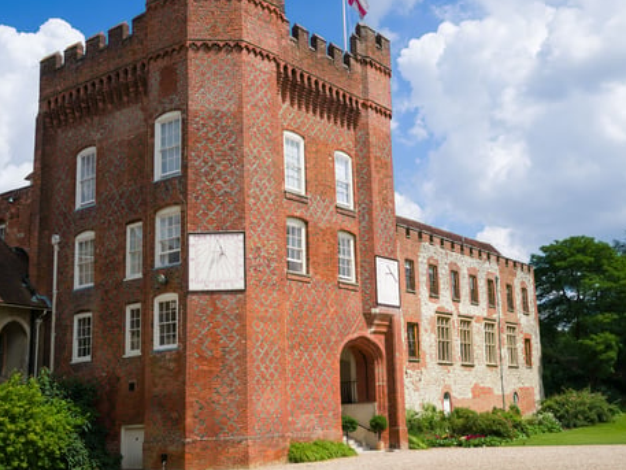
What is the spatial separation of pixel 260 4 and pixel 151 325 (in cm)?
1049

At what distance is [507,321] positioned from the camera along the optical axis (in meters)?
43.2

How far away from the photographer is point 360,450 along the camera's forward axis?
2714 cm

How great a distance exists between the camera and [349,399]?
1157 inches

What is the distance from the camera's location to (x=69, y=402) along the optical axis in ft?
78.3

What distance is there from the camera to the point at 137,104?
2660 centimetres

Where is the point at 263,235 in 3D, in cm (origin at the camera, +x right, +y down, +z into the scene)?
(-147, -1, 2382)

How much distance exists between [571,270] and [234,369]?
3277 centimetres

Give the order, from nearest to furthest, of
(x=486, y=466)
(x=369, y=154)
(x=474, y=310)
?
(x=486, y=466) → (x=369, y=154) → (x=474, y=310)

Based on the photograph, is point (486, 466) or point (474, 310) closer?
point (486, 466)

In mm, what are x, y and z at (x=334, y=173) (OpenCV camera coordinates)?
(773, -2165, 27817)

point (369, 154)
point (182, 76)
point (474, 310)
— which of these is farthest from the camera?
point (474, 310)

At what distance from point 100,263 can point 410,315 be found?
14300 millimetres

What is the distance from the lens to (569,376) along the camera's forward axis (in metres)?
47.8

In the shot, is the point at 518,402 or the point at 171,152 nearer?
the point at 171,152

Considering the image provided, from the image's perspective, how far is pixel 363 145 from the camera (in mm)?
28853

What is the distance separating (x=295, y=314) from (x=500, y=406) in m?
19.6

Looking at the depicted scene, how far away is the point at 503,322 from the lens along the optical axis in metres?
42.7

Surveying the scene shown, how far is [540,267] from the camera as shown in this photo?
170 feet

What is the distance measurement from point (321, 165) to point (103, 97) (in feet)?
25.8

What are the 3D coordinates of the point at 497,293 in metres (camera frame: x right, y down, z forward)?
(9.92, 3.15, 42.56)

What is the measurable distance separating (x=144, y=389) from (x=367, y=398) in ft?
27.3
